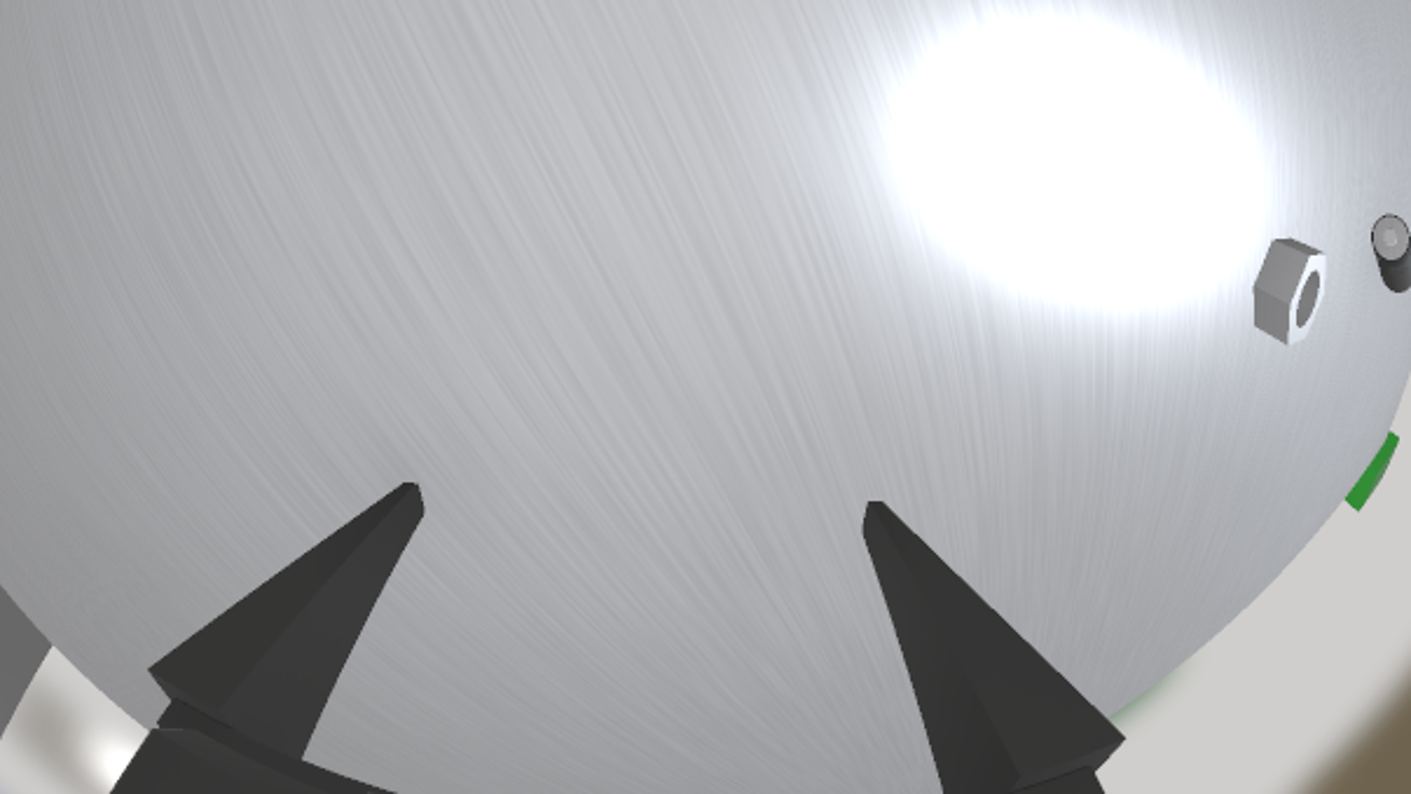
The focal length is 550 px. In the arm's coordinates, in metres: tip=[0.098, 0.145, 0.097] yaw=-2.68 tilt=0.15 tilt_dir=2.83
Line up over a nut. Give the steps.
Nut: at (1285, 286)
Spot straight below the gripper: (634, 484)
Offset right in the image: about 0.200 m
Offset up in the image: about 0.056 m
Image right, in the arm's axes = (cos(yaw), sin(yaw)) = (cos(-2.68), sin(-2.68)) = (-0.895, -0.445)
Image up, in the arm's axes = (-sin(yaw), cos(yaw)) = (0.445, -0.895)
Move = offset right * image right + offset up * image up = 0.200 * (-0.895, -0.445) + 0.056 * (0.445, -0.895) = (-0.154, -0.139) m
Target = tip + move = (0.098, 0.145) + (-0.154, -0.139) = (-0.056, 0.006) m
Length of the move = sqrt((-0.154)^2 + (-0.139)^2) = 0.207 m
Lined up to begin with (within 0.02 m)? 0.207 >= 0.02, so no
